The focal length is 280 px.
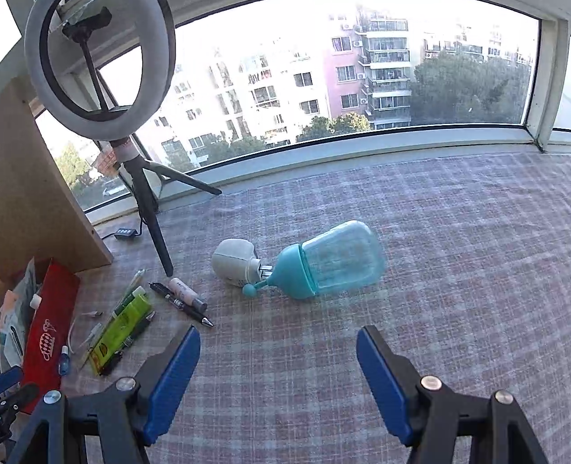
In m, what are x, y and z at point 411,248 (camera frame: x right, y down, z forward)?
(0.169, 0.019, 0.343)

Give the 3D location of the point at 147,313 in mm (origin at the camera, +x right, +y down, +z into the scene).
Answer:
(-207, 119, 363)

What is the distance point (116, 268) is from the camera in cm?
44.4

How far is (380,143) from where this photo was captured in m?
0.47

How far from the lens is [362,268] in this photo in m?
0.29

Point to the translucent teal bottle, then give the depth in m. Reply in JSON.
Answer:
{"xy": [335, 260], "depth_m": 0.290}

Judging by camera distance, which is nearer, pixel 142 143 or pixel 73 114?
pixel 73 114

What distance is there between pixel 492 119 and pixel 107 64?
74.2cm

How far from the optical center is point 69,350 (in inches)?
13.71

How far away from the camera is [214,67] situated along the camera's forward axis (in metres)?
0.38

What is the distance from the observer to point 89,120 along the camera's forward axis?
0.28 metres

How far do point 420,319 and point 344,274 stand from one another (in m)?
0.11

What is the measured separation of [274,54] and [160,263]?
387 mm

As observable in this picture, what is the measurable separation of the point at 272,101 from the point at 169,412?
0.46m

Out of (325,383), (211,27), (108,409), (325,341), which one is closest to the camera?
(108,409)

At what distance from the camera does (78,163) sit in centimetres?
46.8

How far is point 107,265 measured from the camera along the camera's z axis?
458mm

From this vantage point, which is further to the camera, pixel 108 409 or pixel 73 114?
pixel 73 114
